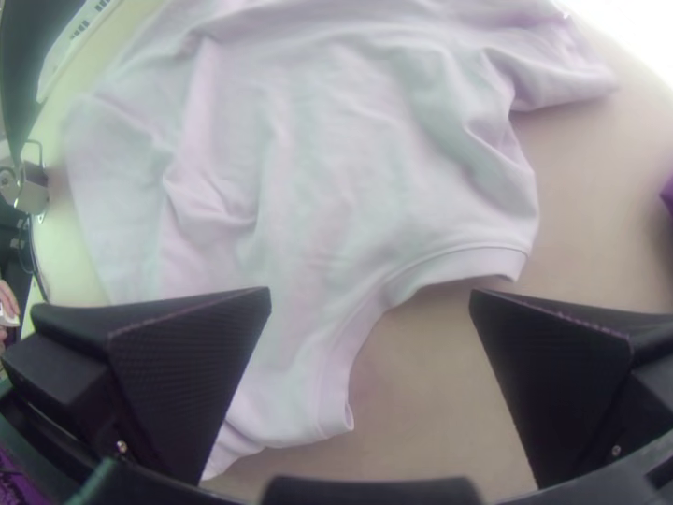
line length the point at (471,460) to the point at (539,41) (mm): 382
est. distance the point at (517,13) to the point at (640,121) (mm): 169
depth reading for the point at (640,121) (mm): 181
camera range to the point at (517,13) (mm): 219
the point at (539,41) z distance from camera (mm): 212
nearest pick (the point at (316,79), the point at (471,460)): point at (471,460)
lens-to-point at (329,127) distance (mm): 236
the point at (316,79) to the point at (345,55) dist (mm): 35
